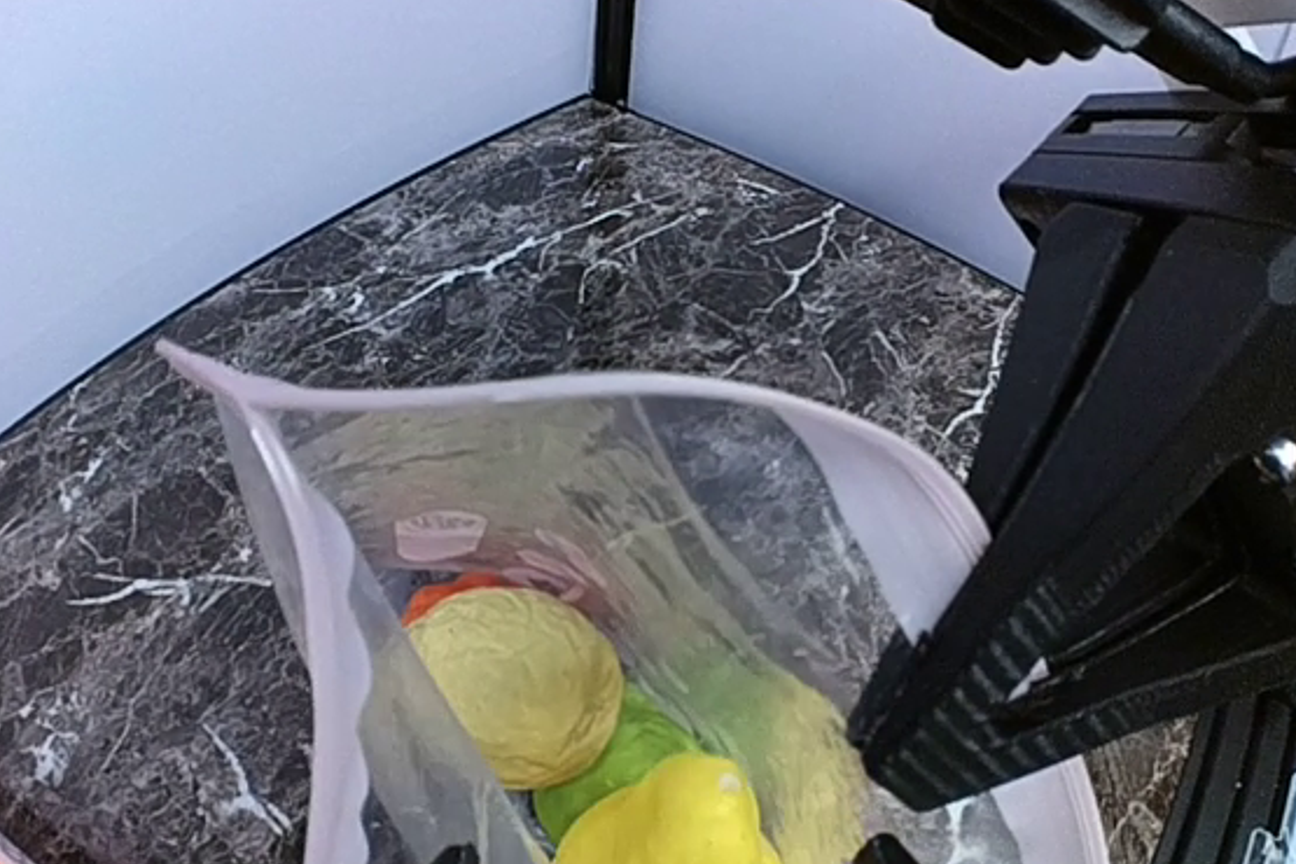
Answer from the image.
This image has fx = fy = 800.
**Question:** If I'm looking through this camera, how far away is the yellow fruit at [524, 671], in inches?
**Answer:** It's 9.7 inches away.

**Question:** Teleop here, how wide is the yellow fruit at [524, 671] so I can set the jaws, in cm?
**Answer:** I'd say 5.5 centimeters.

